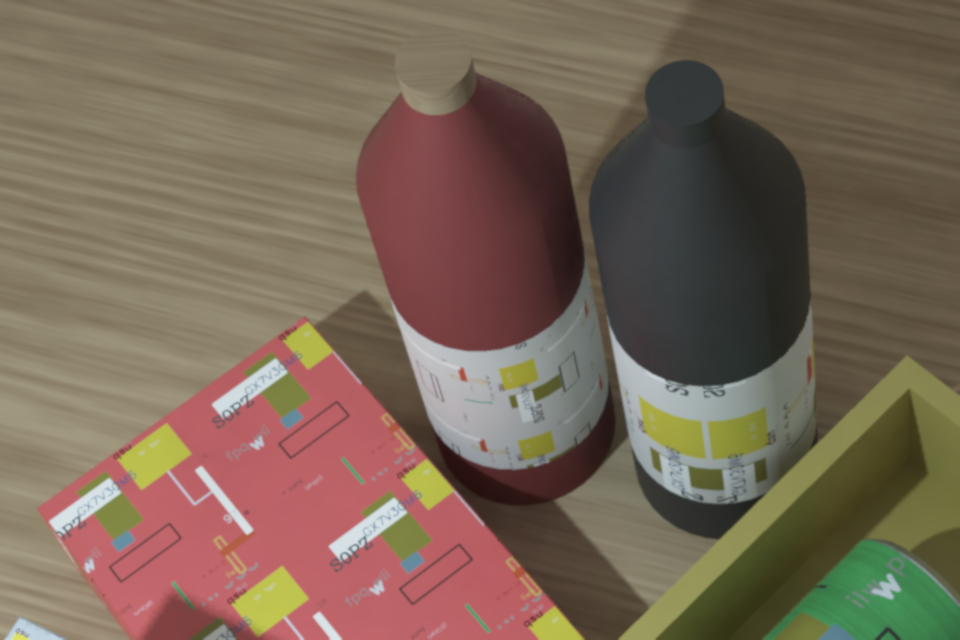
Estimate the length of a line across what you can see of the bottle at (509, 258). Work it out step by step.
True span ≈ 8.6 cm
Endpoints: (390, 296), (581, 236)
Apparent span = √((581 - 390)² + (296 - 236)²) = 200 px
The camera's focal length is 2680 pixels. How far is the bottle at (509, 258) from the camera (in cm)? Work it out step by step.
Distance from the camera = focal length × true span / apparent span = 2680 × 8.6 / 200 = 115.2 cm
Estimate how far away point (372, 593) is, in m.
1.210
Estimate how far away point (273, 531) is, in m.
1.232
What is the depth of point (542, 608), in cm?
119.6
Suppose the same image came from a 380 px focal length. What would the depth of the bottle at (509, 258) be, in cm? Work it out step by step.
Distance from the camera = focal length × true span / apparent span = 380 × 8.6 / 200 = 16.3 cm
